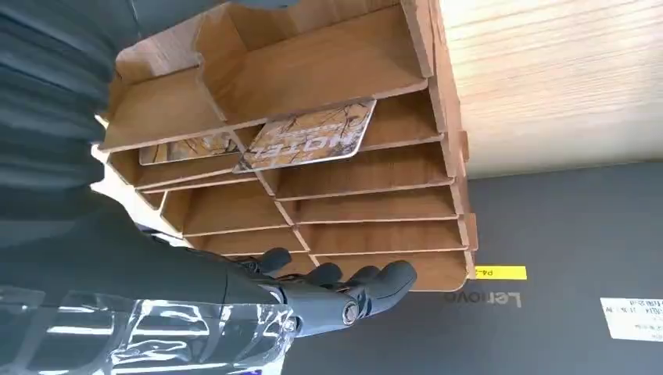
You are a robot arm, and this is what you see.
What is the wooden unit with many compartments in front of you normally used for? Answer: Sorting and storing flat items
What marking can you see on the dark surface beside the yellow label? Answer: It has the word Lenovo on it, appearing upside down.
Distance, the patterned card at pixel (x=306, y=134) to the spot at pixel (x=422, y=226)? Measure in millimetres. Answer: 108
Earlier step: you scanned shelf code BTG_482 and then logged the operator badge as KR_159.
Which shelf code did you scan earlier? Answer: BTG_482
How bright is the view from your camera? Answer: The scene is brightly lit, with some glare on the clear plastic near your hand.
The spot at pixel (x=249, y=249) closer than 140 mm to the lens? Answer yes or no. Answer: no
